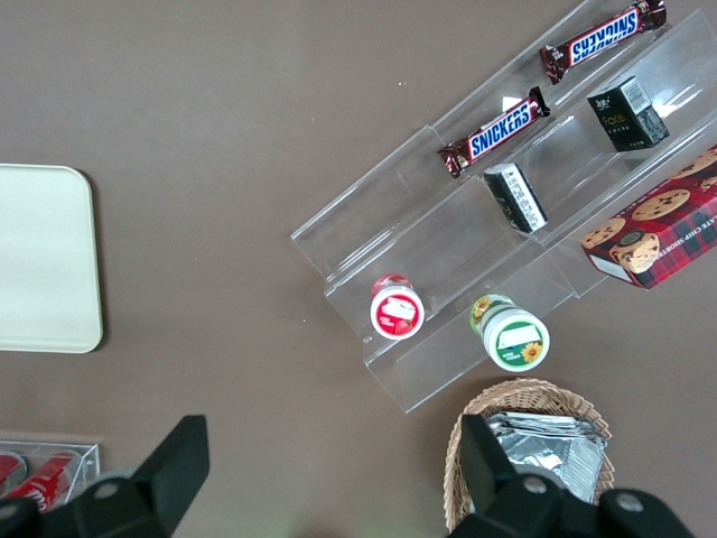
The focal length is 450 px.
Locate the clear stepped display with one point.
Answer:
[471,257]

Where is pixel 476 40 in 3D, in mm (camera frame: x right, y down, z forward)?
(135, -273, 542)

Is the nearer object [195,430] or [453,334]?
[195,430]

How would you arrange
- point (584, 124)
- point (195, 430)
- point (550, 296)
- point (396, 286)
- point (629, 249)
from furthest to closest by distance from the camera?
point (584, 124), point (550, 296), point (396, 286), point (629, 249), point (195, 430)

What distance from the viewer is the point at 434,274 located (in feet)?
1.96

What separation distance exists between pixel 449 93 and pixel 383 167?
121 millimetres

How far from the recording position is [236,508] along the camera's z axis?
663mm

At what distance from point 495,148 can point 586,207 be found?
0.407 feet

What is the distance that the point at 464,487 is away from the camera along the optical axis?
0.66m

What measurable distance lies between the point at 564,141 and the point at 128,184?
55.7 centimetres

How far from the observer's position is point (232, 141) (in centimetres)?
56.1

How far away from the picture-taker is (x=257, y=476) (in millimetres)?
654

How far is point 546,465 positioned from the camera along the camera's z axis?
583 millimetres

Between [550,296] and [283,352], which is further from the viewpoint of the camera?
[283,352]

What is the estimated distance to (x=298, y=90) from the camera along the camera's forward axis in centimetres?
55.0

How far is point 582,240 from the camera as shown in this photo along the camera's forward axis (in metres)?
0.45

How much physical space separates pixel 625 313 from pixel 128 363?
0.69 metres

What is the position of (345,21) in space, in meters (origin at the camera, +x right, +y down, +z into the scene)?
(-0.024, -0.292, 0.535)
